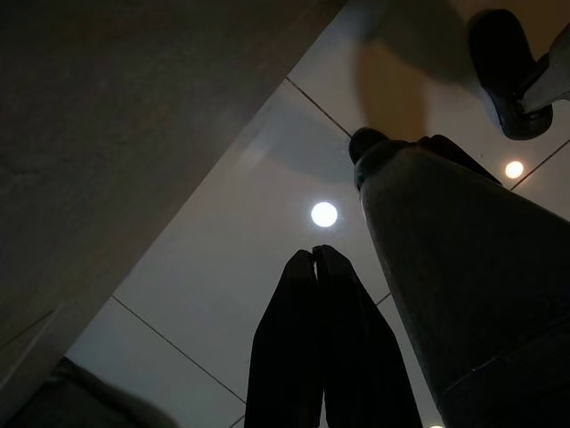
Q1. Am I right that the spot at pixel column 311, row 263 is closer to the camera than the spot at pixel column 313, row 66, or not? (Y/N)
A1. Y

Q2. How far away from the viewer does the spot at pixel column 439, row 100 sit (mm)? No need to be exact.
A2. 578 millimeters

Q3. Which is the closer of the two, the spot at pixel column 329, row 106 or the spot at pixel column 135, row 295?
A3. The spot at pixel column 329, row 106

